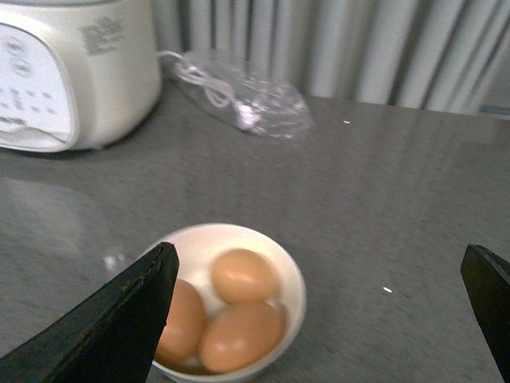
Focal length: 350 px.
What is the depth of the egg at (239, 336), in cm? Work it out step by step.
Physical size ≈ 5.7 cm
Edges: (205, 366), (274, 308)
Size in pixels = sqrt((274 - 205)^2 + (366 - 308)^2) = 90 px
Depth = focal length * physical size / size in pixels = 350 * 5.7 / 90 = 22.2 cm
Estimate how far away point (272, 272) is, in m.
0.269
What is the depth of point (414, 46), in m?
0.596
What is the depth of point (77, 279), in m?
0.279
